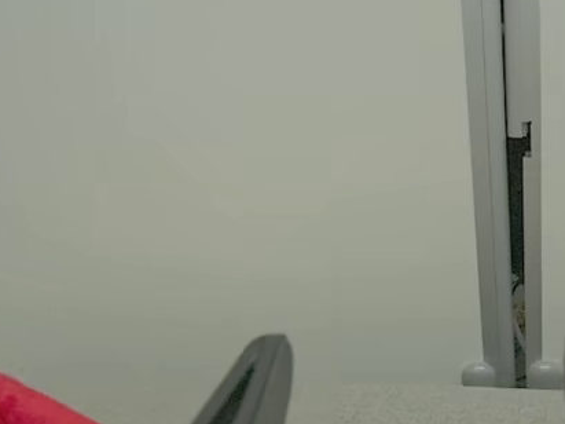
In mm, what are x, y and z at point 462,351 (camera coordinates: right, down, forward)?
(195, 152, 712)

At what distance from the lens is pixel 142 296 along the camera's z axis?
83.5 cm

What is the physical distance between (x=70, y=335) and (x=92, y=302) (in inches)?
2.34

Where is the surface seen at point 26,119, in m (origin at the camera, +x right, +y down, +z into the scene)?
(-0.271, -0.097, 0.825)

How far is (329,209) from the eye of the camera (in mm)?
725

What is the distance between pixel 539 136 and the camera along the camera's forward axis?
2.090 ft

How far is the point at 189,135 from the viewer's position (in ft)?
2.496

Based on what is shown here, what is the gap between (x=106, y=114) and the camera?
789 mm

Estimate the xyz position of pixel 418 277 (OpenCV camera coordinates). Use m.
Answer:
(0.144, 0.068, 0.708)

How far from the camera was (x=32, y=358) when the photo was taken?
0.917 m

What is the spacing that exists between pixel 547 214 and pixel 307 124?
25.9cm

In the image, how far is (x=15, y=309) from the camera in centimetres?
90.4

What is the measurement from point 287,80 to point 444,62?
0.158m

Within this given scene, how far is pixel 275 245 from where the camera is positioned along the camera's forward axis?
75.8 cm

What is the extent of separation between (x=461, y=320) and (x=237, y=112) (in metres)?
0.319

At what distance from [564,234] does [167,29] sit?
0.449 metres

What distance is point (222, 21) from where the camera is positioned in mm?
716

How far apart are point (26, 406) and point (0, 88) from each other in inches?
24.46
